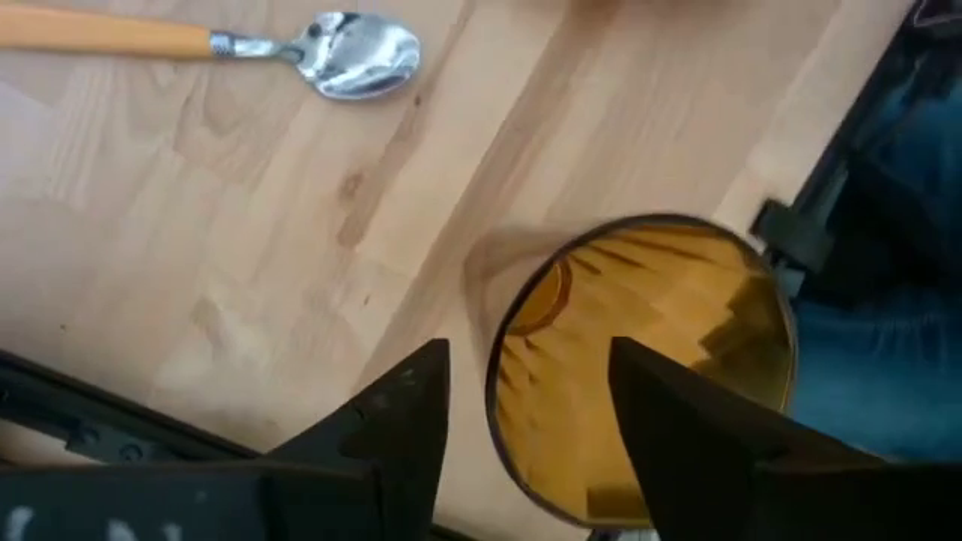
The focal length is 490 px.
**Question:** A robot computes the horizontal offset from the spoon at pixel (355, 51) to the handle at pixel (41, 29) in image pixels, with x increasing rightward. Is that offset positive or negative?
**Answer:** negative

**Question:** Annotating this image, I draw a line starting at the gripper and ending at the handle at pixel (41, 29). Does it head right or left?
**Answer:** left

